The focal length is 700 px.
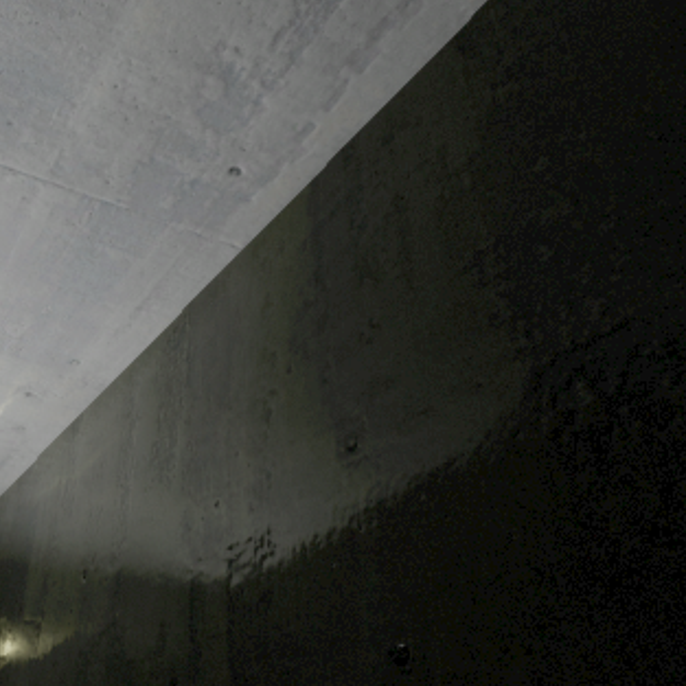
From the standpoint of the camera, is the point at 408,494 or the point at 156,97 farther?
the point at 156,97

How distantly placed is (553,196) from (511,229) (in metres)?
0.10

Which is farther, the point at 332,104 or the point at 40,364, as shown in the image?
the point at 40,364

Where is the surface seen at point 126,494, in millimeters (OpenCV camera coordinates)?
(-921, 640, 2861)

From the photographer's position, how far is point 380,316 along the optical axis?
1.80m

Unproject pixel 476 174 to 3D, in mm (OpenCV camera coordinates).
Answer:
(286, -380, 1650)

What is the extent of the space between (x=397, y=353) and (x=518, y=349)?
342 millimetres

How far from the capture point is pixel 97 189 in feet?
7.23

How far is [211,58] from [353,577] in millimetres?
1357

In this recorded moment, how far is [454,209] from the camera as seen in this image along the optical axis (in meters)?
1.68

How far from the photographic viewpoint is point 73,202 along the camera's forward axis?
7.36 ft

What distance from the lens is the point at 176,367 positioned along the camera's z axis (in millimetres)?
2758

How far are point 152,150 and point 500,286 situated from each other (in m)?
1.17

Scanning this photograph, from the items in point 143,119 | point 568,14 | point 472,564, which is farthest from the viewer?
point 143,119

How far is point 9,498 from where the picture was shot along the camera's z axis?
4575 millimetres

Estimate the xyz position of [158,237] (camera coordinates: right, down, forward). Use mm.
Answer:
(-670, -383, 2458)

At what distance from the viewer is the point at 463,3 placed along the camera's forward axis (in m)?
1.80

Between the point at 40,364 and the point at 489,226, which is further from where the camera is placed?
the point at 40,364

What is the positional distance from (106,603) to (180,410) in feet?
2.89

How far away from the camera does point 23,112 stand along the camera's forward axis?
189 centimetres

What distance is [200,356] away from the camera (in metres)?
2.60

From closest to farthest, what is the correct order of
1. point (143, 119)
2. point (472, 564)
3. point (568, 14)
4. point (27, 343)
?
point (472, 564) < point (568, 14) < point (143, 119) < point (27, 343)

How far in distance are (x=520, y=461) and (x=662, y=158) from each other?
0.57 m
